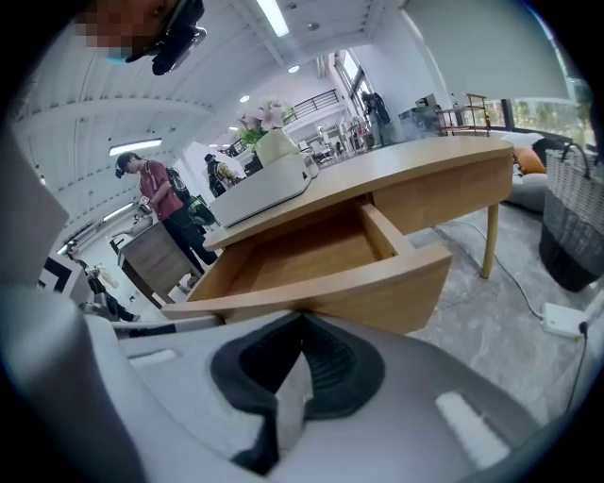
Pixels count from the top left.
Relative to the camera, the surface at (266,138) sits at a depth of 29 centimeters.
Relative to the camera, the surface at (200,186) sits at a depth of 360 centimeters.
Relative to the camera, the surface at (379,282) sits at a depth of 10 centimeters.
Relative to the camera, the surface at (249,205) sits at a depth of 32 centimeters.
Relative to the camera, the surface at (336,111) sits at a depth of 593 centimeters.
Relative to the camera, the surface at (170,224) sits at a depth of 108 centimeters.
